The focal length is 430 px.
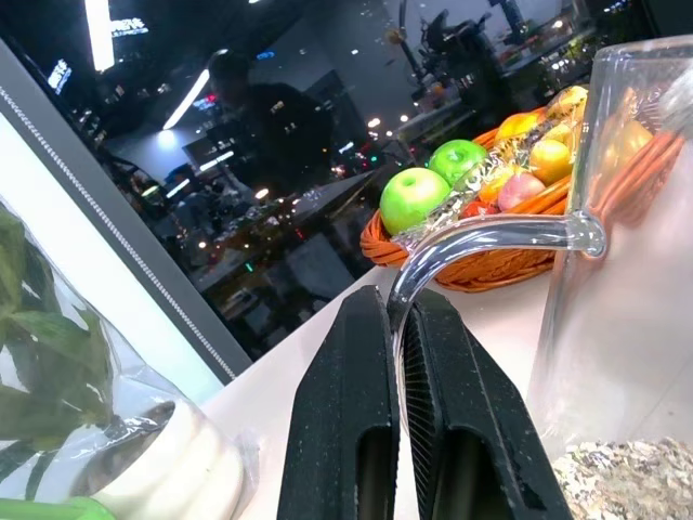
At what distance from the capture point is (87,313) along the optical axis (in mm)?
245

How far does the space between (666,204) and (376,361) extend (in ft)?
0.271

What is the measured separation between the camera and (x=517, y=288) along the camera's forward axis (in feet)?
1.033

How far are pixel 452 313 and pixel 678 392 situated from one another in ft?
0.309

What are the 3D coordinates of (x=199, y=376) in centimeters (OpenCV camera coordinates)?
(-22.4, 17.5, 65.1)

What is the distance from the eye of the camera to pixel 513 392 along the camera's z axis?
6.5cm

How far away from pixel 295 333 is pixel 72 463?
32.8cm

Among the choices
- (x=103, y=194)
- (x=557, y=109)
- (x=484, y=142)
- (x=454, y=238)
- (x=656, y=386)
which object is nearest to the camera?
(x=454, y=238)

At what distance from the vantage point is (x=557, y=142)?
0.994 ft

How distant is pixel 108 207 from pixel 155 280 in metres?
0.129

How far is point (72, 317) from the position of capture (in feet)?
0.769

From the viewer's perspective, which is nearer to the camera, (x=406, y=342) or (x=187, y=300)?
(x=406, y=342)

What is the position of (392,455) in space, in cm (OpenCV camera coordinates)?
(0.7, 2.8, 6.1)

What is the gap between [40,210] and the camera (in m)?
0.582

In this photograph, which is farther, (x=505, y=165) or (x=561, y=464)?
(x=505, y=165)

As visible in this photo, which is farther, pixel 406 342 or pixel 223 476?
pixel 223 476

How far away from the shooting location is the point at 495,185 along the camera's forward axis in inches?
12.22

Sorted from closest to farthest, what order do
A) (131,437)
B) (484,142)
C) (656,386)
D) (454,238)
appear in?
(454,238)
(656,386)
(131,437)
(484,142)

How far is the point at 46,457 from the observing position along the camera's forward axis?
211mm

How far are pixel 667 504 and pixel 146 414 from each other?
25.4 centimetres

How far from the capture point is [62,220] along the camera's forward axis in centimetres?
59.3

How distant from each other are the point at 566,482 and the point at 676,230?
97 mm

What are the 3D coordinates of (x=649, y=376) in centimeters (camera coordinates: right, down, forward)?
(9.1, 3.4, 12.6)
